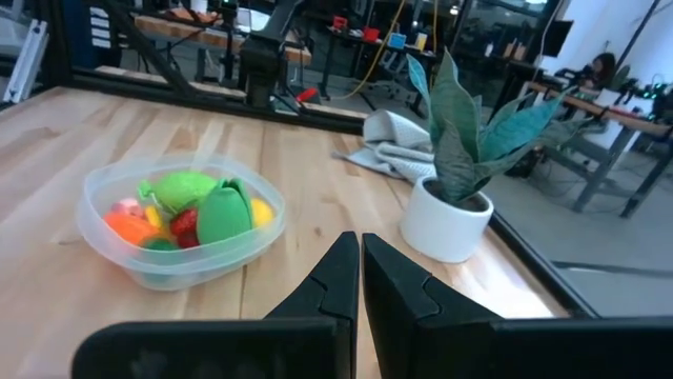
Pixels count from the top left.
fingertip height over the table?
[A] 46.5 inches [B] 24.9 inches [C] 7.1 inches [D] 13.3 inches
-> [C]
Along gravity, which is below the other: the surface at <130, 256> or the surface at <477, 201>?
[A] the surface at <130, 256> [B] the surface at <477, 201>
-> [A]
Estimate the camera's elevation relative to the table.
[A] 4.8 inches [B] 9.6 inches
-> [B]
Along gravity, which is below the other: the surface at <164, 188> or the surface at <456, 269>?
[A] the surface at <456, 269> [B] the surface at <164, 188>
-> [A]
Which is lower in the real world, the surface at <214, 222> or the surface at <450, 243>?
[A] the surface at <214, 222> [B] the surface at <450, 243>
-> [B]
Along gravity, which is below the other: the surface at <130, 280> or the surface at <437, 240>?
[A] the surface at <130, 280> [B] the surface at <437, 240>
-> [A]
